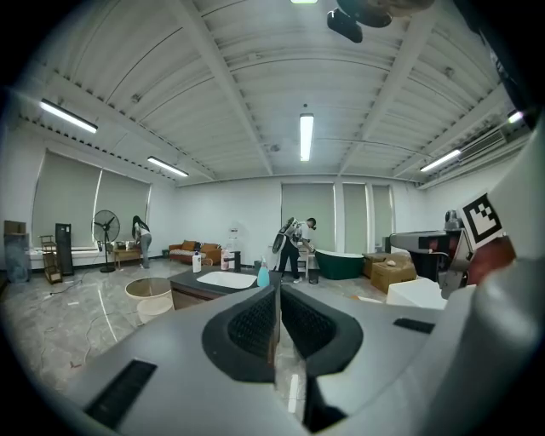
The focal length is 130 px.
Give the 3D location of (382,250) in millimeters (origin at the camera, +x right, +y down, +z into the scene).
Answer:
(3209, 939, 3086)

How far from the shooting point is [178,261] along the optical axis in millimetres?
3471

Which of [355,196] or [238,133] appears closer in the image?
[238,133]

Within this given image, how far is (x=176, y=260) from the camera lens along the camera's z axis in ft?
11.462

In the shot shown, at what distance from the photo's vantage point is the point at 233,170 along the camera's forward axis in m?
3.659

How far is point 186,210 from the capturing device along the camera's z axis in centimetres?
409.8

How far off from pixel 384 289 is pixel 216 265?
4155 mm

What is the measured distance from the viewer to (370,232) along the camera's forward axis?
3168mm

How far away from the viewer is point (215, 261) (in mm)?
3521

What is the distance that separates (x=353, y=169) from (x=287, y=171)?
1.869 meters

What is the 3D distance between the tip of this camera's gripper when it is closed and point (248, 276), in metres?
1.001

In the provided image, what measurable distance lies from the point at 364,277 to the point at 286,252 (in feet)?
6.724

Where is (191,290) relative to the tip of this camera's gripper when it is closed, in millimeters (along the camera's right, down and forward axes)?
(-547, 413, 577)

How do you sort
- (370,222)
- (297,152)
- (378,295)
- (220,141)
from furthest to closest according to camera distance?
(370,222) > (297,152) > (220,141) > (378,295)

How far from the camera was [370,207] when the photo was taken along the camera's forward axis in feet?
10.496

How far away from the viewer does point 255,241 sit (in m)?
3.656

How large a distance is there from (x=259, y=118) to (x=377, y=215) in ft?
12.800

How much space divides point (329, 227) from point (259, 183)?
2433mm

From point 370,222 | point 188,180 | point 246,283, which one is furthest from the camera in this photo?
point 188,180

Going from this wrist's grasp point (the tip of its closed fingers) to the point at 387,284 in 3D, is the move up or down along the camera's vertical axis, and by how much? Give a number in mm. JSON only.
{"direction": "down", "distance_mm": 1121}

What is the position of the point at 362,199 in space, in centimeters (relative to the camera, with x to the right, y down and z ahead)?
(257.0, -56.8, 330.7)

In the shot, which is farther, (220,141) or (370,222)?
(370,222)

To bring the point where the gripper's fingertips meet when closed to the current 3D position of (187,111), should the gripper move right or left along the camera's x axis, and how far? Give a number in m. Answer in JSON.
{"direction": "left", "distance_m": 1.320}

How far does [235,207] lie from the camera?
3.824 meters

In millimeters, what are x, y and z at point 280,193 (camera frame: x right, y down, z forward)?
(185, -736, 3668)

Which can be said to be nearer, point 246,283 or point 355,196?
point 246,283

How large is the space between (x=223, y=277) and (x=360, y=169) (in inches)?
157.76
